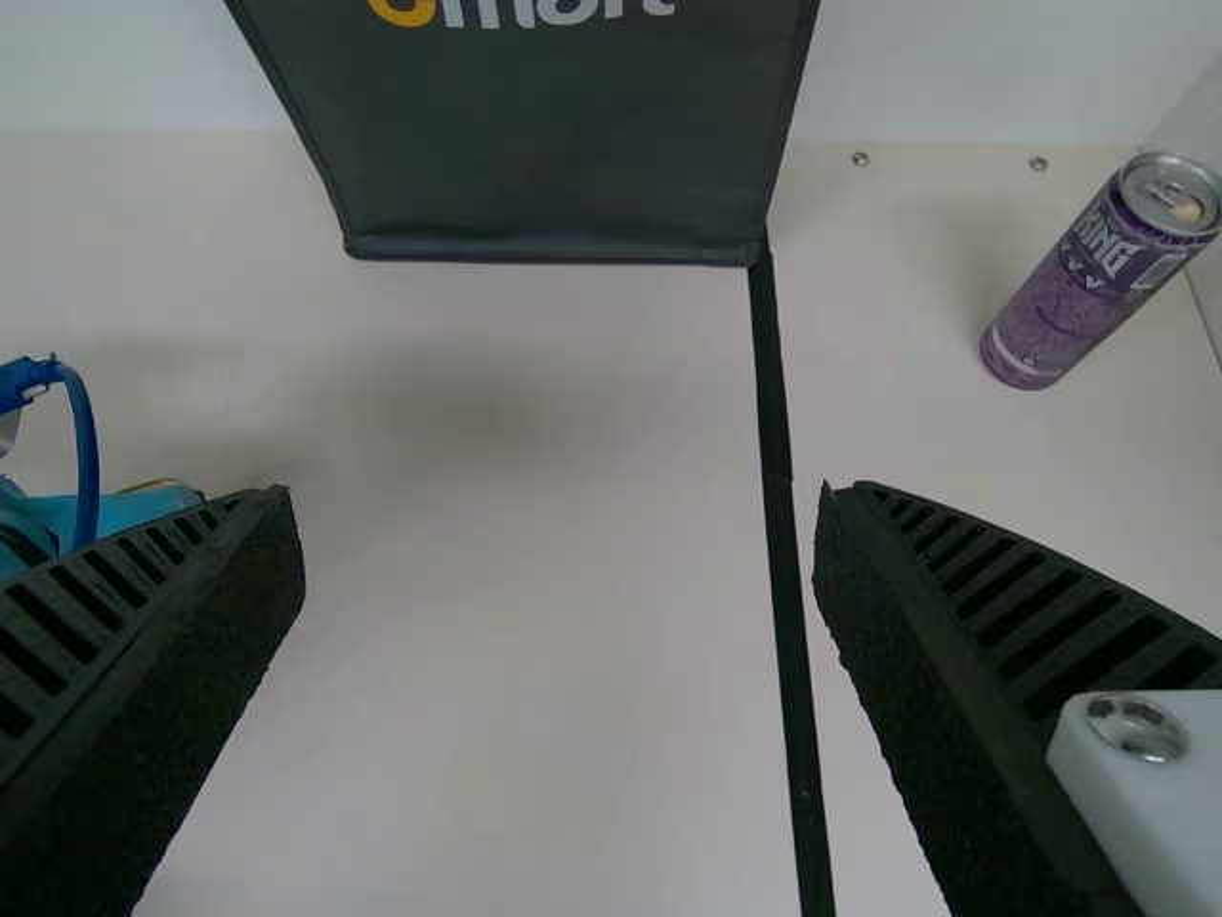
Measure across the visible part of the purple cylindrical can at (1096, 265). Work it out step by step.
Actual span ≈ 5.7 cm
Edges: (1066, 233), (1136, 308)
Span in the image = √((1136 − 1066)² + (308 − 233)²) = 103 px
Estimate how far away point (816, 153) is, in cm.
59.0
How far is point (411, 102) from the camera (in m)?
0.43
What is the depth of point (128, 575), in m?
0.09
